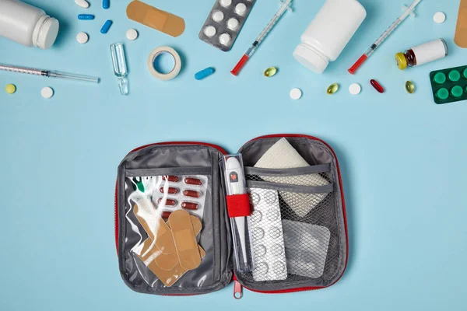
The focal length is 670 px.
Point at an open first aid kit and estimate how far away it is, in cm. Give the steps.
Position in the image: (230, 217)
Edge pixels: (115, 221), (344, 212)
Span in pixels = √((344 - 115)² + (221 - 212)²) = 229 px
Actual span ≈ 25.3 cm
Depth = focal length × actual span / span in pixels = 670 × 25.3 / 229 = 74.0 cm
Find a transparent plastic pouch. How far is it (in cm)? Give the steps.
Position in the image: (167, 225)
Edge pixels: (166, 286), (169, 175)
Span in pixels = √((169 - 166)² + (286 - 175)²) = 111 px
Actual span ≈ 12.3 cm
Depth = focal length × actual span / span in pixels = 670 × 12.3 / 111 = 74.2 cm
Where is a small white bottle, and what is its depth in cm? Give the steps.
Position in the image: (423, 54)
Edge pixels: (396, 62), (447, 46)
Span in pixels = √((447 - 396)² + (62 - 46)²) = 53 px
Actual span ≈ 6.1 cm
Depth = focal length × actual span / span in pixels = 670 × 6.1 / 53 = 77.1 cm
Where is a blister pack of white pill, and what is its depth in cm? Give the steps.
Position in the image: (267, 236)
Edge pixels: (263, 189), (271, 280)
Span in pixels = √((271 - 263)² + (280 - 189)²) = 91 px
Actual span ≈ 9.9 cm
Depth = focal length × actual span / span in pixels = 670 × 9.9 / 91 = 72.9 cm
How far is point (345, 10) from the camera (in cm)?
74.5
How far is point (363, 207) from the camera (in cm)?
78.4
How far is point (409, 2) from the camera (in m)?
0.794
